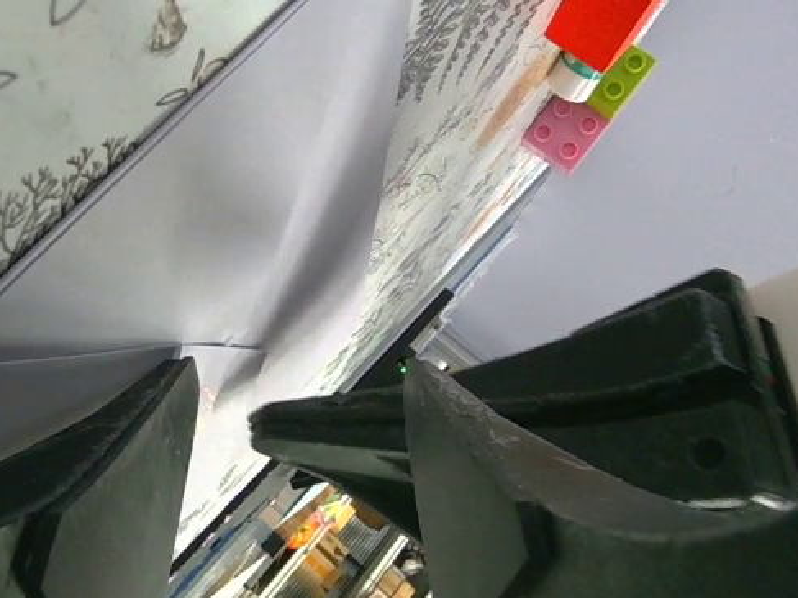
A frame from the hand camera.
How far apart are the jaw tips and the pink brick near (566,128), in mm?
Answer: About 282 millimetres.
